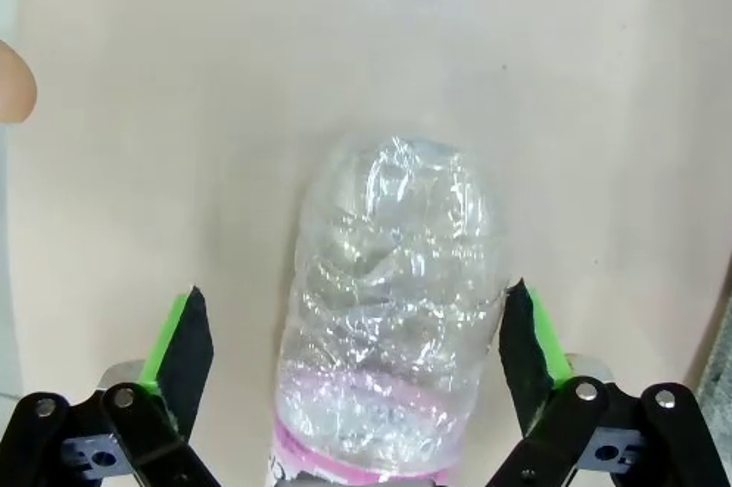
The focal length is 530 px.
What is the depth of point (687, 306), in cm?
17.0
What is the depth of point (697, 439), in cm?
7.1
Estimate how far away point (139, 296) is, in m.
0.17
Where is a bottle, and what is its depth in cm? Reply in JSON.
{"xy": [398, 287], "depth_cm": 14.0}
